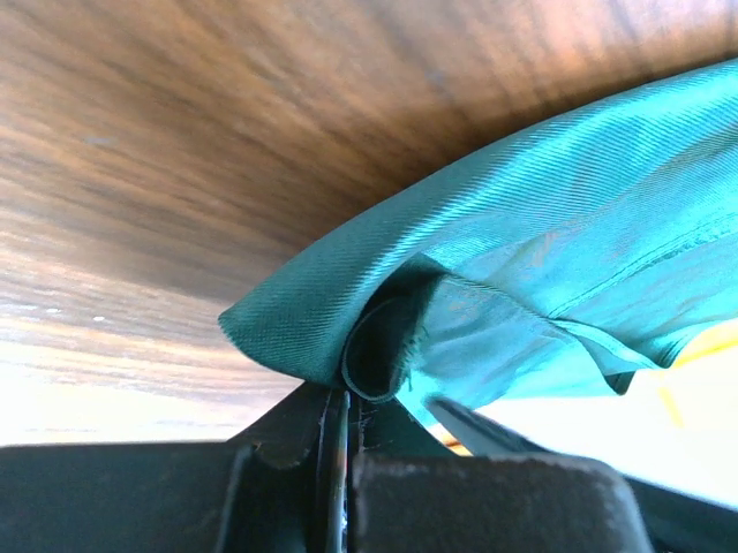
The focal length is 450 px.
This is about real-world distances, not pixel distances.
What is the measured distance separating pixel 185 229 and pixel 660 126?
0.099 meters

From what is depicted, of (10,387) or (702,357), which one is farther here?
(702,357)

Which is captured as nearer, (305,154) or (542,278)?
(305,154)

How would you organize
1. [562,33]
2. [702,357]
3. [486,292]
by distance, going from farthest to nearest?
[702,357] > [486,292] > [562,33]

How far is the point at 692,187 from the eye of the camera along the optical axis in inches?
5.20

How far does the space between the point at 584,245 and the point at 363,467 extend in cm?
13.7

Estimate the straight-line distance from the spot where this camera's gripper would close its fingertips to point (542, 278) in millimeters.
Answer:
72

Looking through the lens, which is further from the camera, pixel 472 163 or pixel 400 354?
pixel 400 354

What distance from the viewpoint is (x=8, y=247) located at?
0.084 meters

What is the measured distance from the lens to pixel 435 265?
0.119 meters

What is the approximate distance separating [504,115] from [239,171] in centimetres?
5.1

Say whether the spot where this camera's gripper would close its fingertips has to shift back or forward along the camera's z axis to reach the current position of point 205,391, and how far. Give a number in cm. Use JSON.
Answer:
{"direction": "forward", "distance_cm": 2.6}

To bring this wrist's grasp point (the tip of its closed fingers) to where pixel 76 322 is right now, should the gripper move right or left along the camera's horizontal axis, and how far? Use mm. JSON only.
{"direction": "left", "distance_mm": 67}

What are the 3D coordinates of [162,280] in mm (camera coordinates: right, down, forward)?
(-50, 0, 105)

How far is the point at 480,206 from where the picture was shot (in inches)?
3.53

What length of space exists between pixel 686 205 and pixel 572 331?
0.291 ft

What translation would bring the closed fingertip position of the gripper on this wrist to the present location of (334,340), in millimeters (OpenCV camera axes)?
(-1, -11, -49)

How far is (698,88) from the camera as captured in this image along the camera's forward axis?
85 millimetres

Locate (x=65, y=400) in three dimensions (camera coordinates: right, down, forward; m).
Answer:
(-0.105, 0.041, 0.150)

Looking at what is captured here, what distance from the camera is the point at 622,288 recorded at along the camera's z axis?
192mm

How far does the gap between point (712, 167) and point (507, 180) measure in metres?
0.079

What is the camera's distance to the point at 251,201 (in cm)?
8.9

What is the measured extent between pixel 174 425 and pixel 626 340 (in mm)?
251

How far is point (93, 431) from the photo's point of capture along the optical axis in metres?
0.183

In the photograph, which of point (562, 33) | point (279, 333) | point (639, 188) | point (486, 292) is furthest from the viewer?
point (486, 292)

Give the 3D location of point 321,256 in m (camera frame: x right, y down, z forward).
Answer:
(-0.011, -0.005, 0.092)

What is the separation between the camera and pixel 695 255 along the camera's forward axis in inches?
7.14
